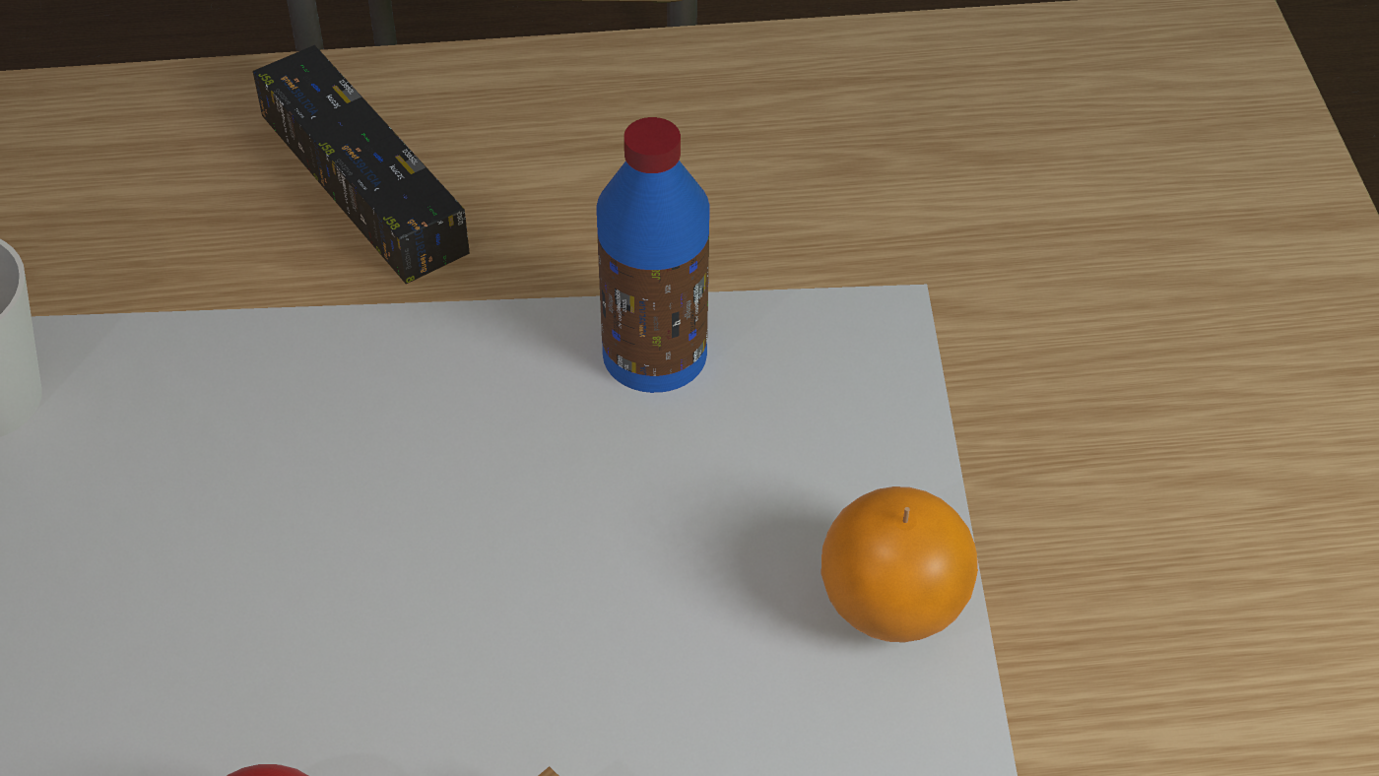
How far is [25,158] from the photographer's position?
128.0cm

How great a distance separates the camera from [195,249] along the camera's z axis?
122.6 cm

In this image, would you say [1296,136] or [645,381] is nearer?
[645,381]

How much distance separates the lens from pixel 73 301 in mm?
1197

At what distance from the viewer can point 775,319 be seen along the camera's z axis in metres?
1.189

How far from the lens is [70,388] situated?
1.150m

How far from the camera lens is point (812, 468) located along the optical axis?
111.5 centimetres

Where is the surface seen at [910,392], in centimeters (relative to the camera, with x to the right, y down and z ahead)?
(12.9, 0.3, 115.2)

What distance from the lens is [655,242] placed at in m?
1.059

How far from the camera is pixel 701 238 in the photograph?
3.530 feet

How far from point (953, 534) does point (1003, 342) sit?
0.212 metres

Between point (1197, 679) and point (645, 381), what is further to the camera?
point (645, 381)

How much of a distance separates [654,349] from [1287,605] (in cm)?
37.4

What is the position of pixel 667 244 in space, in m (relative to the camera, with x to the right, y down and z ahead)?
(-0.012, -0.077, 1.060)

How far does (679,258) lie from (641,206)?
38mm

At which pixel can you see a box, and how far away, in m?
[362, 163], 1.219 m

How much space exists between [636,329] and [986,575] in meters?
0.238

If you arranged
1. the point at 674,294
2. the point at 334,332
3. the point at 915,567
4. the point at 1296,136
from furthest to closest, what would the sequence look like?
the point at 1296,136
the point at 334,332
the point at 674,294
the point at 915,567
